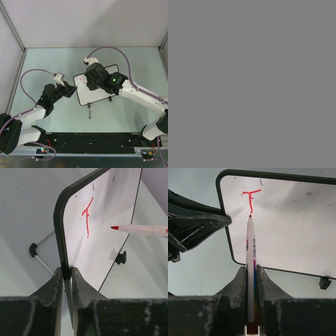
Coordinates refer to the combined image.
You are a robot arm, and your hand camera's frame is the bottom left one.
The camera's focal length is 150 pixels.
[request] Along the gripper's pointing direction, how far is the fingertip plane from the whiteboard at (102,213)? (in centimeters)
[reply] Around 7.4 cm.
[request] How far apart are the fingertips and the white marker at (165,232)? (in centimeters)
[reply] Around 9.1 cm.
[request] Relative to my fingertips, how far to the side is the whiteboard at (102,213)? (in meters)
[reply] Right: 0.042 m.
